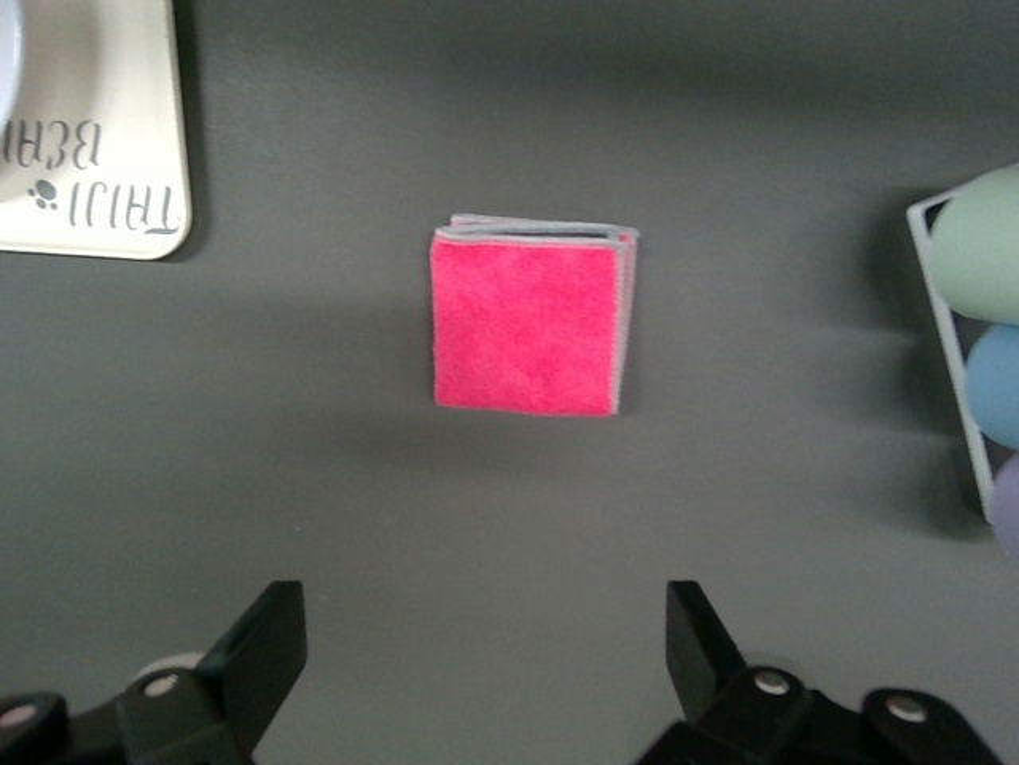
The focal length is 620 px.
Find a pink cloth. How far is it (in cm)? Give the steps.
Pixel: (532, 295)
Opposite edges: (434, 310), (627, 323)
Size in pixels = sqrt((627 - 434)^2 + (323 - 310)^2) = 193 px
Physical size: about 12.3 cm
Distance from the camera = focal length * physical size / size in pixels = 620 * 12.3 / 193 = 39.5 cm
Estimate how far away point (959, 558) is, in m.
0.419
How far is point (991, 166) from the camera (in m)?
0.354
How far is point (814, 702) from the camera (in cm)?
10.3
